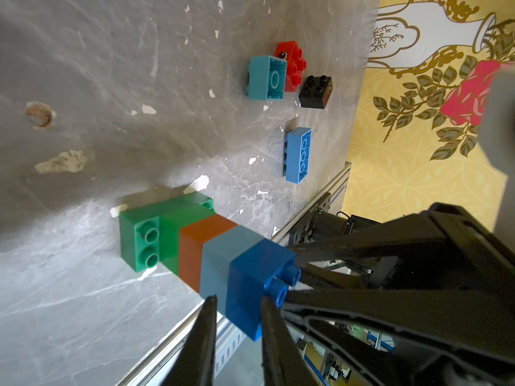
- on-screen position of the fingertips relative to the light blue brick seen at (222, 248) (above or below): below
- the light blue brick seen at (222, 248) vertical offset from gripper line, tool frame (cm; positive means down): -1.1
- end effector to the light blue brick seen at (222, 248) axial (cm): 2.4
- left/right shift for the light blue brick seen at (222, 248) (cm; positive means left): 0.7
